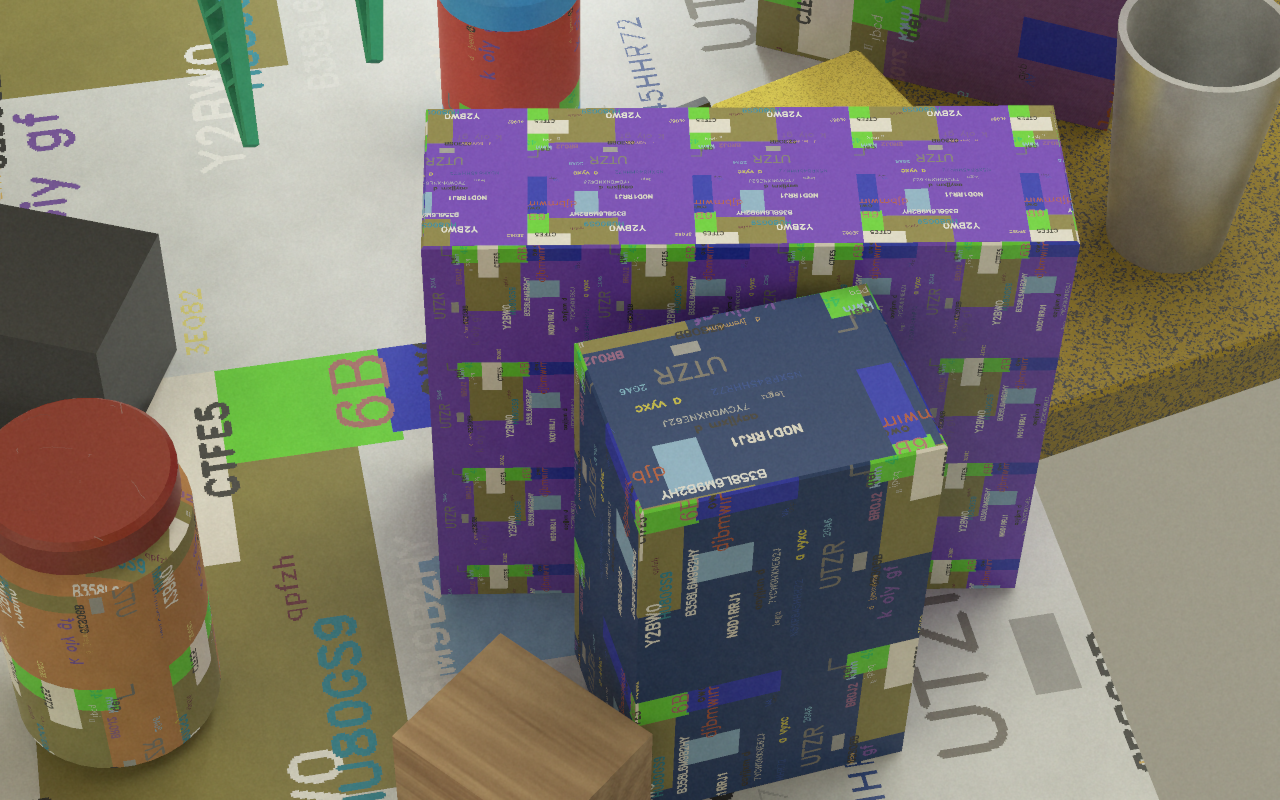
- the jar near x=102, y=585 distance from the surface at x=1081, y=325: 40.1 cm
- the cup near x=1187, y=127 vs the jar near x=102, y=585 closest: the jar
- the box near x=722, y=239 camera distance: 82.9 cm
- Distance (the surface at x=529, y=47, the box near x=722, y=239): 24.4 cm
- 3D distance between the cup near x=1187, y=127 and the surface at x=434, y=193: 30.6 cm
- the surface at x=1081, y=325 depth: 104.2 cm
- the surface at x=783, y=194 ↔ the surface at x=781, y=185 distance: 0.4 cm
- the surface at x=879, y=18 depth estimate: 111.3 cm
